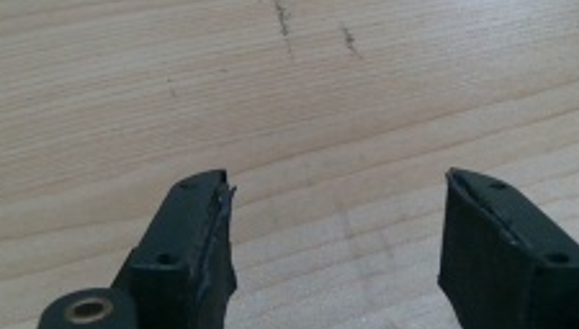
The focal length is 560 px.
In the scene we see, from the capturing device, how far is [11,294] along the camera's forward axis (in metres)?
0.15

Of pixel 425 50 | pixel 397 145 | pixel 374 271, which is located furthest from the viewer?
pixel 425 50

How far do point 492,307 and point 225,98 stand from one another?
122mm

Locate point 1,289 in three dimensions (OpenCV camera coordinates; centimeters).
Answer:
(-8.0, 3.5, 15.2)

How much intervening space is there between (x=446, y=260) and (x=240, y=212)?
7.1 centimetres

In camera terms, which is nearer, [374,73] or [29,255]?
[29,255]

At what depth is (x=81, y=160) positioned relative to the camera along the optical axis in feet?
0.57

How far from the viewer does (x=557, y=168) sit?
6.37 inches

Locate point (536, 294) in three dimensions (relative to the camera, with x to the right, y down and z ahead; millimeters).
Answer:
(32, 17, 72)

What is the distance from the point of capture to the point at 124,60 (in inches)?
7.81

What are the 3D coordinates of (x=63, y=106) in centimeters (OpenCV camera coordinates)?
(-7.7, -2.0, 18.9)

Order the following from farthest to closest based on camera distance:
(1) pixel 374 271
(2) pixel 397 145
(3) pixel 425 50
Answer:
1. (3) pixel 425 50
2. (2) pixel 397 145
3. (1) pixel 374 271

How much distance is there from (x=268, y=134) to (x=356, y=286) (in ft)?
0.18

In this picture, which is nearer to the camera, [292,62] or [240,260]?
[240,260]

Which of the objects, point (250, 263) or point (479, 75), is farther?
point (479, 75)

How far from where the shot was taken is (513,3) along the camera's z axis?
20.1 cm

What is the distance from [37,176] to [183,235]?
0.11 m

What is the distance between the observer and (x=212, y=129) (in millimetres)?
178

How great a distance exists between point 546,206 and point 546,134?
0.03 metres

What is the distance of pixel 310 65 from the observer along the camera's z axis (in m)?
0.19

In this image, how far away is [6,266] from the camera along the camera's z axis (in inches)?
6.15

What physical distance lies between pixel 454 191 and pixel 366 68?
0.10 metres

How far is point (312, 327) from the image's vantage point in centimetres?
14.1
